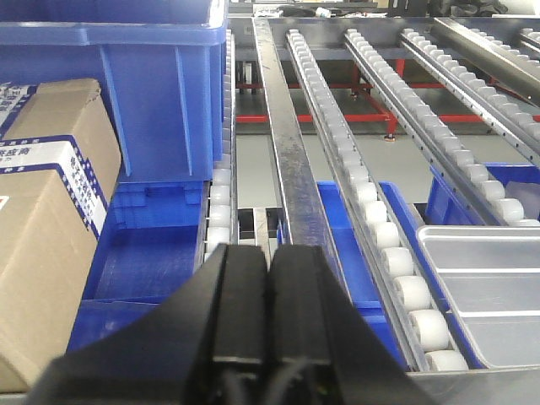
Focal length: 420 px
<question>Identify the one closer to the camera: the spot at (525, 353) or the spot at (338, 366).</question>
<answer>spot at (338, 366)</answer>
<question>Does the camera see the cardboard box at (42, 211) at a greater distance than the spot at (69, 119)? Answer yes or no.</question>
<answer>No.</answer>
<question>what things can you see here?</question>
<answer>cardboard box, blue bins, roller tracks, grey tray, black gripper</answer>
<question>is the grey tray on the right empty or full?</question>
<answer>empty</answer>
<question>Length of the straight line joining the spot at (338, 366) and the cardboard box at (42, 211), in meters? Leave out the unit.</question>
<answer>0.235</answer>
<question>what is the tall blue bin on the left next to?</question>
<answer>the tall blue bin is next to a strip of white rollers.</answer>
